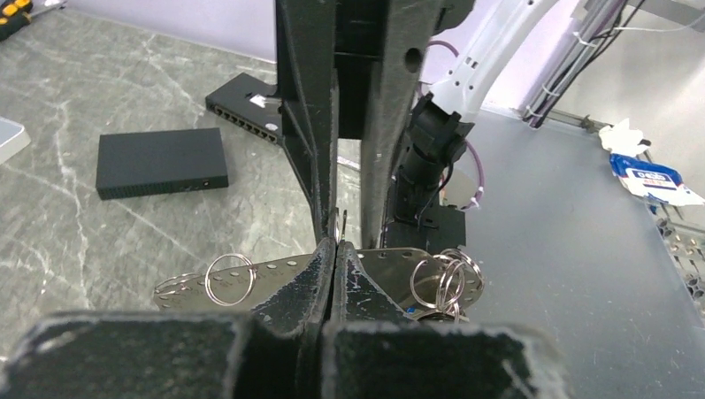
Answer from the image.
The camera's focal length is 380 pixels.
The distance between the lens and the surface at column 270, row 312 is 79 mm.
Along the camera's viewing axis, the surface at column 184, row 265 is 457 mm out.
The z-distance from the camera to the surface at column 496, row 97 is 822 mm.
